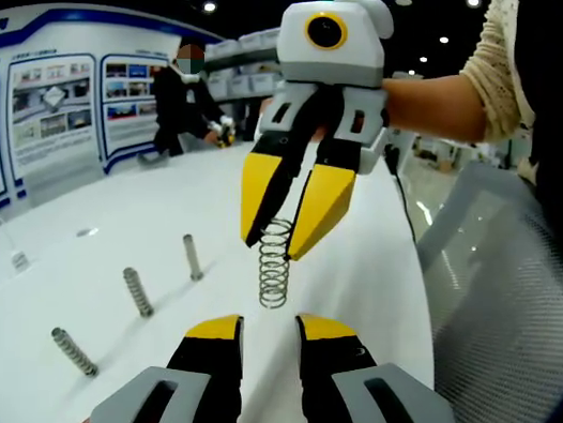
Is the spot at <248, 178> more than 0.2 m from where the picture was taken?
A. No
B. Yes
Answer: A
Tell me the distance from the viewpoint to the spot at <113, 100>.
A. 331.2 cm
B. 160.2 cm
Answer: B
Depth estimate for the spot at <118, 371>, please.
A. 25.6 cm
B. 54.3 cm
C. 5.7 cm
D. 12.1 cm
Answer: D
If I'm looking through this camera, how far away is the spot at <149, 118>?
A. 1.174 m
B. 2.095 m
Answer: B
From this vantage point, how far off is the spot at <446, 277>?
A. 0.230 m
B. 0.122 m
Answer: A
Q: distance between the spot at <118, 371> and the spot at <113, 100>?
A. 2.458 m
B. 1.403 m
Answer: A
